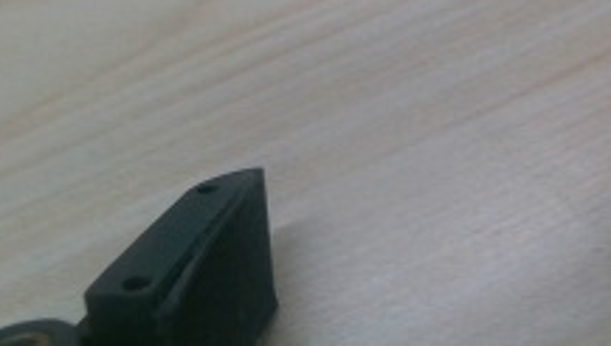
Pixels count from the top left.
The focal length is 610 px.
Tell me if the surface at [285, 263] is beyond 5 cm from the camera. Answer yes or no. Yes.
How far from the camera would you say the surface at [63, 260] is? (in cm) About 11.9 cm.
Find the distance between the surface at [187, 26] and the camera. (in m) About 0.139 m.
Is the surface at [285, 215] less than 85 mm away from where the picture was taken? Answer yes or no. No.
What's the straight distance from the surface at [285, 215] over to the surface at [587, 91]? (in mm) About 66 mm.
